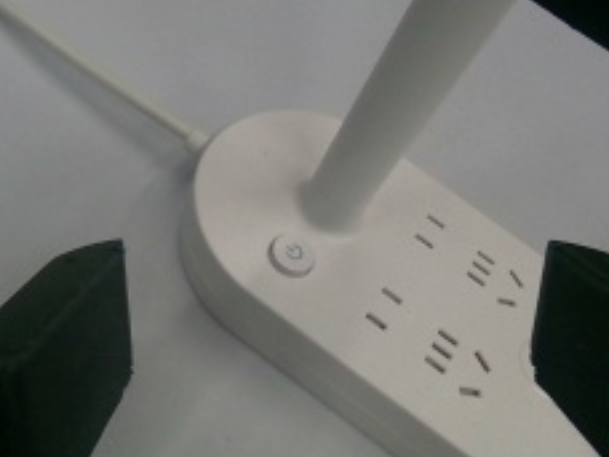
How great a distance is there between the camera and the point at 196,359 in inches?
7.90

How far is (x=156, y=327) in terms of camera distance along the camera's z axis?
0.202 meters

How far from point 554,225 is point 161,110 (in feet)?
0.666

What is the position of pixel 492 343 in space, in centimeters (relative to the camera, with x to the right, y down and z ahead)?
(6.7, 4.1, 20.9)

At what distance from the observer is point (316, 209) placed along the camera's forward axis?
0.678 ft

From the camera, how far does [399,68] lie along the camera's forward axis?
15.8 cm

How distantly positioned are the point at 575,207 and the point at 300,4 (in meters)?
0.190

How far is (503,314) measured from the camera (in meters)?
0.218

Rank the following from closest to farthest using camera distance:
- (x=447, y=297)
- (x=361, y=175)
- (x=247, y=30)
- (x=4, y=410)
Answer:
(x=4, y=410) < (x=361, y=175) < (x=447, y=297) < (x=247, y=30)

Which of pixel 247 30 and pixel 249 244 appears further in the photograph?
pixel 247 30

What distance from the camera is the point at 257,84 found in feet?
0.946

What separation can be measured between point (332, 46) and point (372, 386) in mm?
206

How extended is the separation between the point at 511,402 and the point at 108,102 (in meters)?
0.200

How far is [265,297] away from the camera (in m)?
0.189

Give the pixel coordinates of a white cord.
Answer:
(73, 57)

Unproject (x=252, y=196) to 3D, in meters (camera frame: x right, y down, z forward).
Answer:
(-0.019, -0.012, 0.210)

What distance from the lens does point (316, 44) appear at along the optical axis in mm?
321

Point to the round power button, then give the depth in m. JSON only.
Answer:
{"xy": [289, 252], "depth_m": 0.199}

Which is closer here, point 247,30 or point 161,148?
point 161,148
